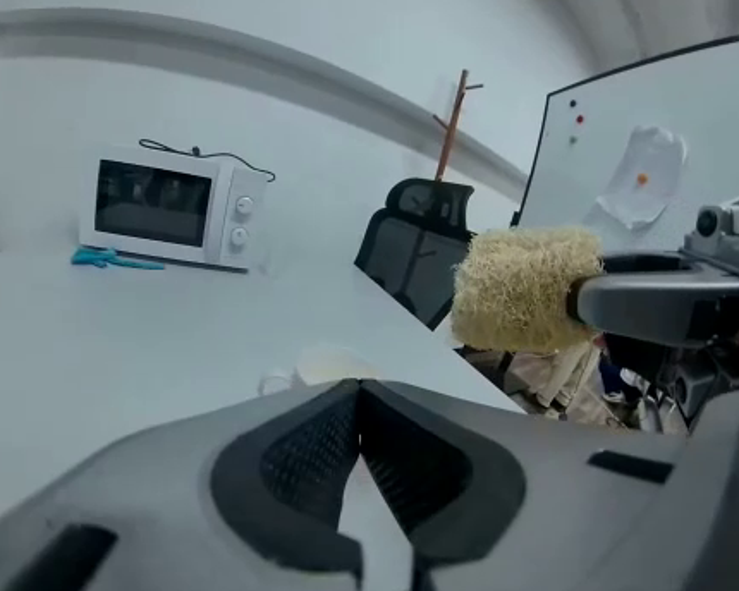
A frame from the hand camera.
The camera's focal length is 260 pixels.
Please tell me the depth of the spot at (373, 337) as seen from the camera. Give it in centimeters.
About 52.2 centimeters.
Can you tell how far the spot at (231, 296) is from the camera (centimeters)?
About 49.7 centimeters.
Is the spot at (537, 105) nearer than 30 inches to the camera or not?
No.
